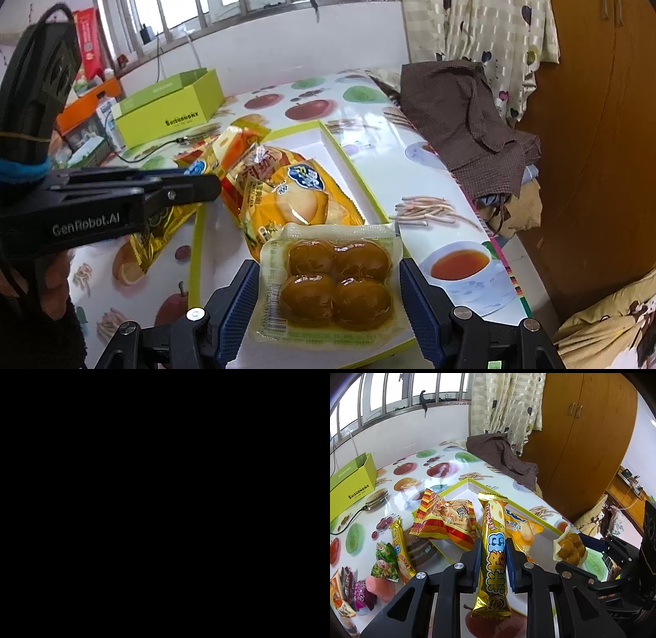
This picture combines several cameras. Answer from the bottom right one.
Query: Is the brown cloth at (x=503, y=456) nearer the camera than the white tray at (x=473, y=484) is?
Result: no
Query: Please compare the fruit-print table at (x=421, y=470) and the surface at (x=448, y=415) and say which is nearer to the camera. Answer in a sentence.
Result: It's the fruit-print table at (x=421, y=470).
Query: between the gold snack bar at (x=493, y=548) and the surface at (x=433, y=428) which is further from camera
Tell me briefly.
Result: Probably the surface at (x=433, y=428).
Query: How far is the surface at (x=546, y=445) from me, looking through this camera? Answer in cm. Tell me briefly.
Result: Estimated at 77.8 centimetres.
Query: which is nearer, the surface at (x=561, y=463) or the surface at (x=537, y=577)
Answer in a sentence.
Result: That would be the surface at (x=537, y=577).
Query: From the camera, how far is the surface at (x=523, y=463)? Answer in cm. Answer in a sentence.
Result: The surface at (x=523, y=463) sits about 69.6 centimetres away.
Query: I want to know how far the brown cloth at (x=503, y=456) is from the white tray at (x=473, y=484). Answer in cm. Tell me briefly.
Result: 49.0 centimetres
